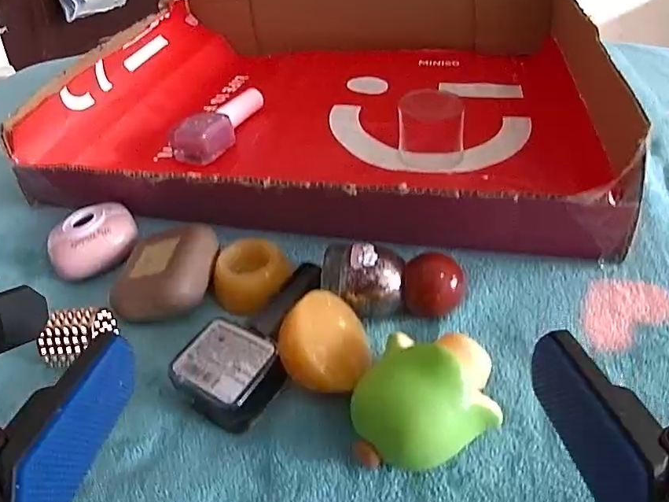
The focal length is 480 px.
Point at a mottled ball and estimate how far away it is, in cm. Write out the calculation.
Pixel: (364, 276)
Edges: (320, 279), (401, 282)
Apparent span = √((401 - 320)² + (282 - 279)²) = 81 px
Real span ≈ 3.2 cm
Distance from the camera = focal length · real span / apparent span = 480 · 3.2 / 81 = 19.0 cm
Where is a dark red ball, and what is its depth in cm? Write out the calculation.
Pixel: (431, 283)
Edges: (434, 252), (434, 319)
Apparent span = 319 - 252 = 67 px
Real span ≈ 2.6 cm
Distance from the camera = focal length · real span / apparent span = 480 · 2.6 / 67 = 18.6 cm
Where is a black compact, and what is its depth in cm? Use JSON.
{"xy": [226, 372], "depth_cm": 15.7}
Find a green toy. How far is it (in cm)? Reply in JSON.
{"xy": [425, 407], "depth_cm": 12.9}
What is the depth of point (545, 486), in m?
0.12
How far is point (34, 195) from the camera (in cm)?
28.2
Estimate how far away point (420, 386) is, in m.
0.13
